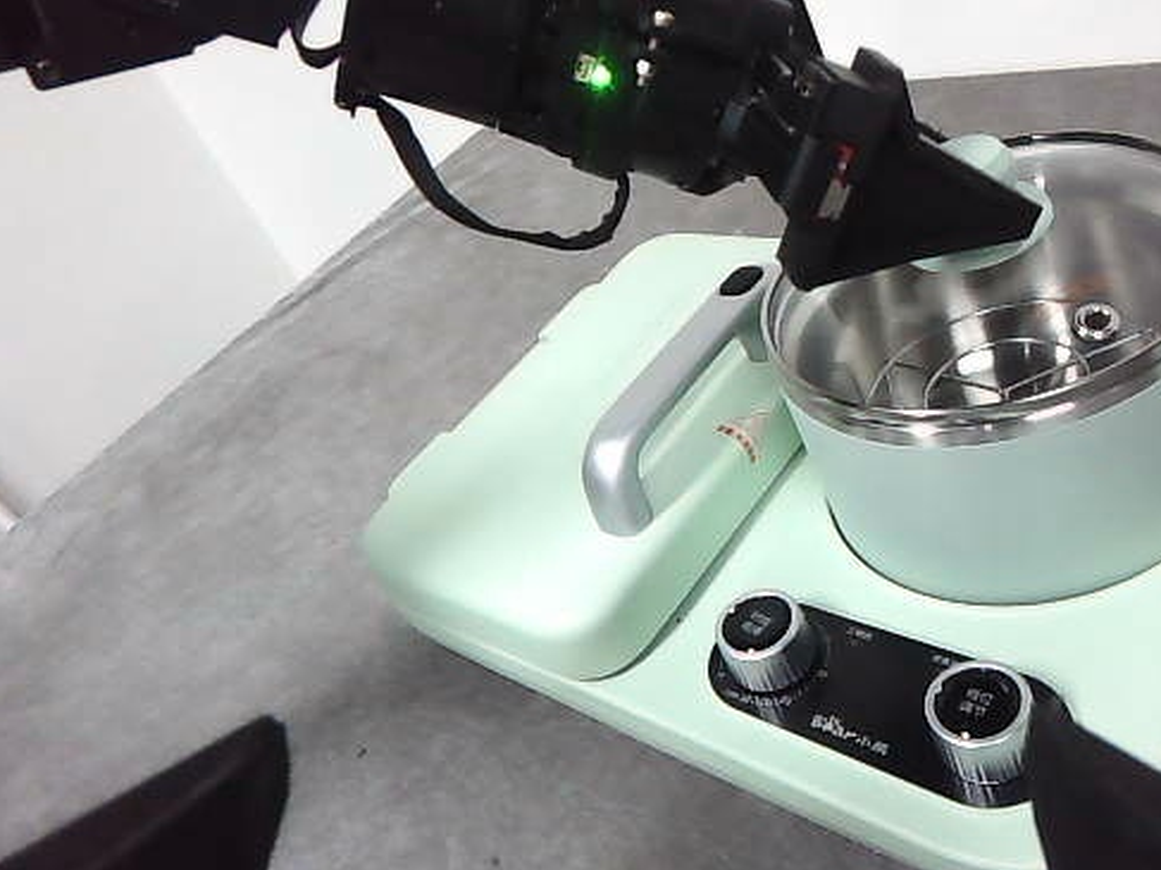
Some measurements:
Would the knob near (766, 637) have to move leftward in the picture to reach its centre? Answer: yes
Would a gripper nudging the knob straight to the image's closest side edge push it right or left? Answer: right
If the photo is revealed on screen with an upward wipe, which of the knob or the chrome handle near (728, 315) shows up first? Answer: the knob
